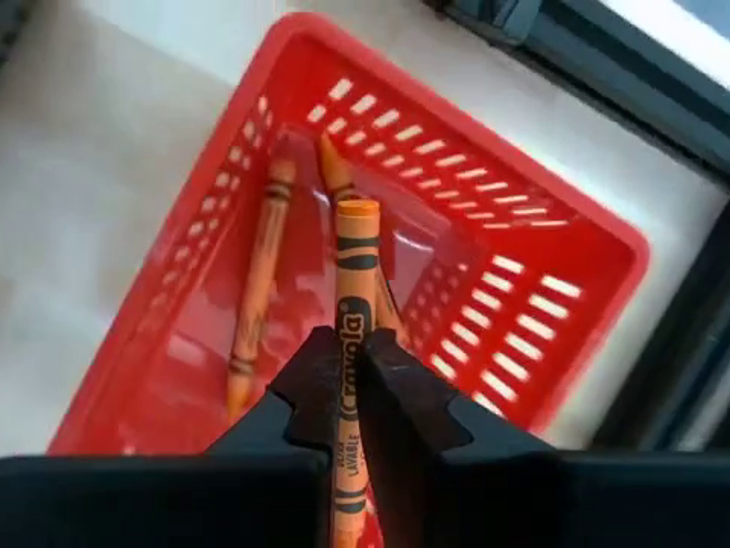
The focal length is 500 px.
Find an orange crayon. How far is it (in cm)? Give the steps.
Pixel: (274, 212)
Opposite edges: (231, 418), (284, 160)
Span in pixels = sqrt((284 - 231)**2 + (418 - 160)**2) = 263 px
Real span ~ 9.0 cm
Distance from the camera = focal length * real span / span in pixels = 500 * 9.0 / 263 = 17.1 cm
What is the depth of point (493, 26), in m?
0.142
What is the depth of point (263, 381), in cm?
17.3
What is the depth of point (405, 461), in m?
0.071
